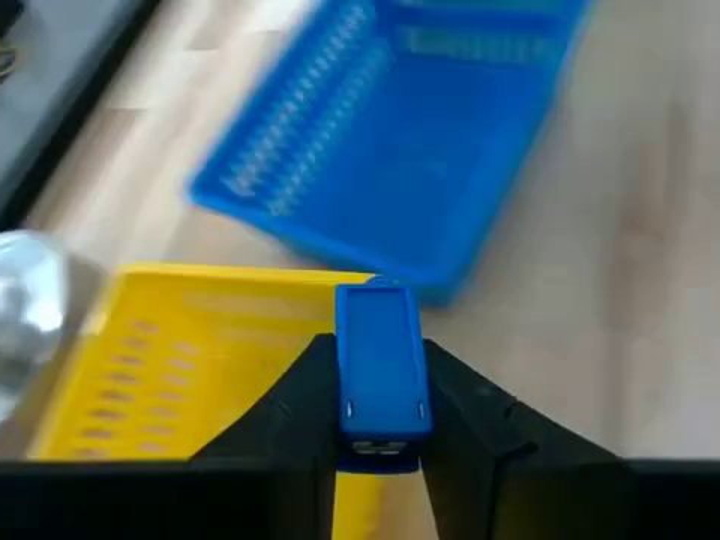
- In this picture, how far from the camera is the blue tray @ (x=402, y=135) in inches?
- 9.4 inches.
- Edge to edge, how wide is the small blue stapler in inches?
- 0.6 inches.
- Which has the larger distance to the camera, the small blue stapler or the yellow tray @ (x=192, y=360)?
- The yellow tray.
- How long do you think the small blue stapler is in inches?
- 1.4 inches.
